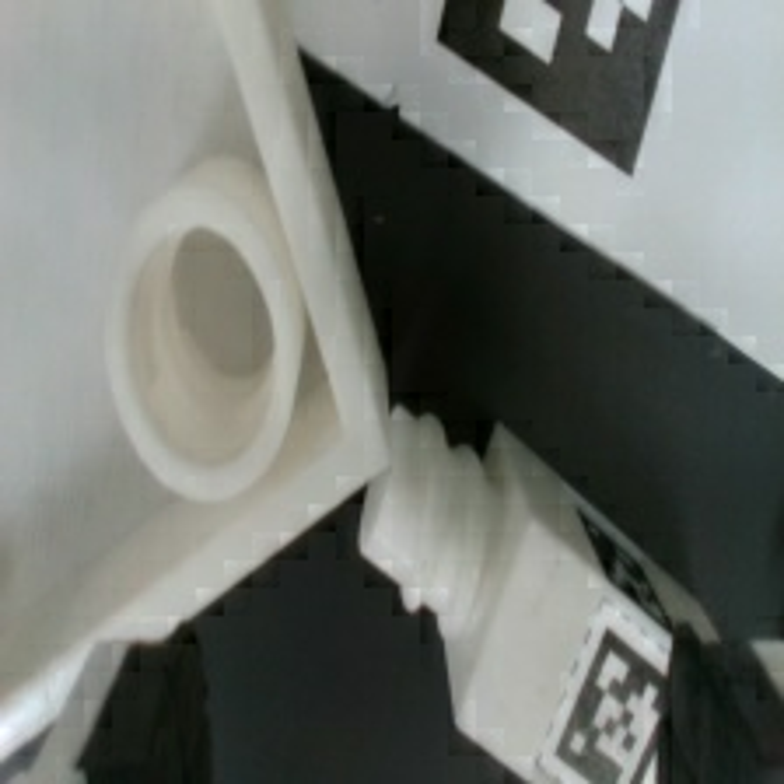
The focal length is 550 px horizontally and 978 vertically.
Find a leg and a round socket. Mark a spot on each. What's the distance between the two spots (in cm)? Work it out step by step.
Leg: at (526, 603), depth ≈ 11.3 cm
Round socket: at (211, 334), depth ≈ 12.6 cm
Offset in the image plane ≈ 7.6 cm
Depth offset = 12.6 − 11.3 = 1.3 cm
Total distance = √(offset in the image plane² + depth offset²) = √(7.6² + 1.3²) = 7.7 cm
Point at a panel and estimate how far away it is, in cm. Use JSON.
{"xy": [106, 176], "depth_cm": 12.2}
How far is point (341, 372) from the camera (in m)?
0.100
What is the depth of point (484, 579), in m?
0.117
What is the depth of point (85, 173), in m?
0.122
